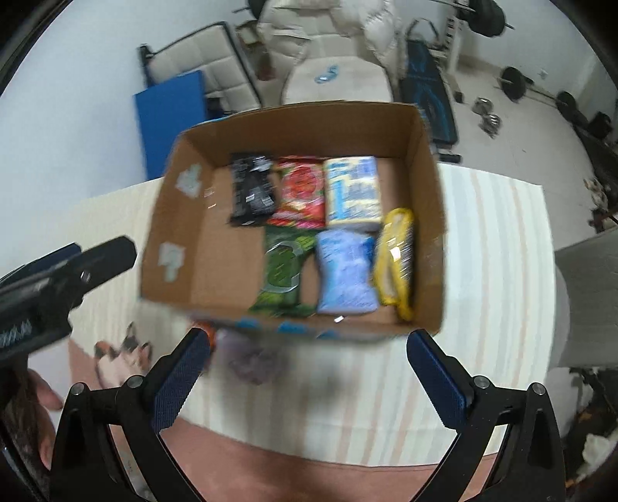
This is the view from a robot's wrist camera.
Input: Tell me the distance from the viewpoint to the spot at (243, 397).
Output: around 30.1 cm
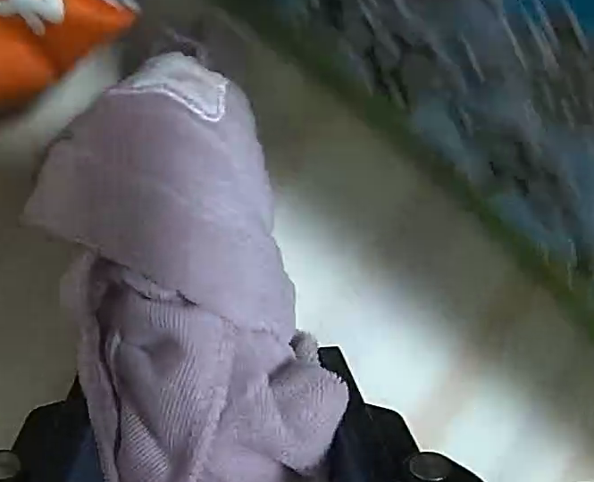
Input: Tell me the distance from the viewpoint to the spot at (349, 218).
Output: around 11.3 cm
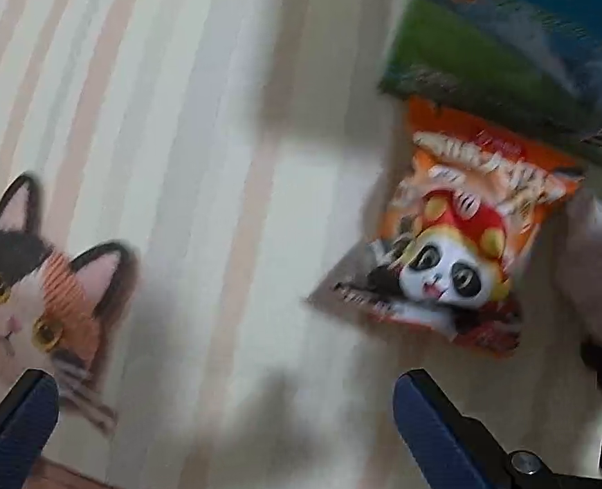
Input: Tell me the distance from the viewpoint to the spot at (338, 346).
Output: around 18.7 cm
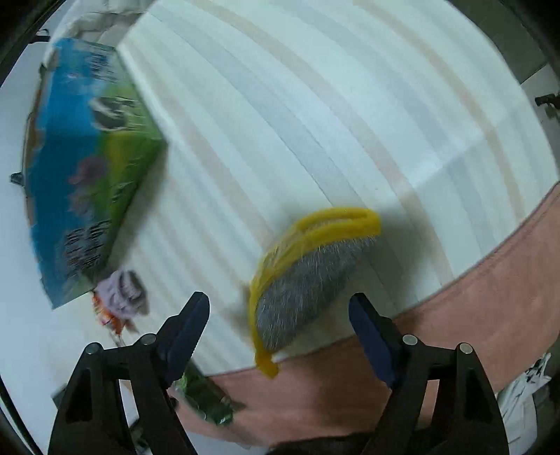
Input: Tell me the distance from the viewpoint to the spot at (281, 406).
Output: around 20.0 cm
